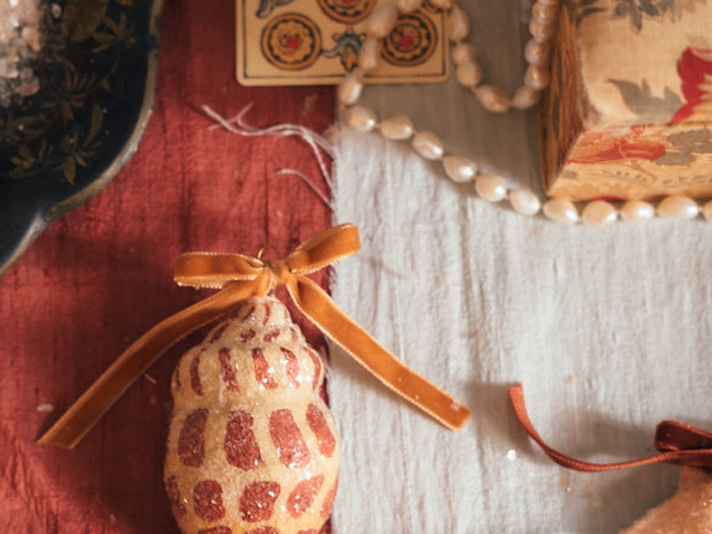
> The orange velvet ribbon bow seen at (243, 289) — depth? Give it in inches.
19.2
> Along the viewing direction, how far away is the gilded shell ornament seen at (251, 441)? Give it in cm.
47.0
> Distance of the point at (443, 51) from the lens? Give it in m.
0.516
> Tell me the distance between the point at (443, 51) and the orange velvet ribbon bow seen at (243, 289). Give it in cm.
11.1
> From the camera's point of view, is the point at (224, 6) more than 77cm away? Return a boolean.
False
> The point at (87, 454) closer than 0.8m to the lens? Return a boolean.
True
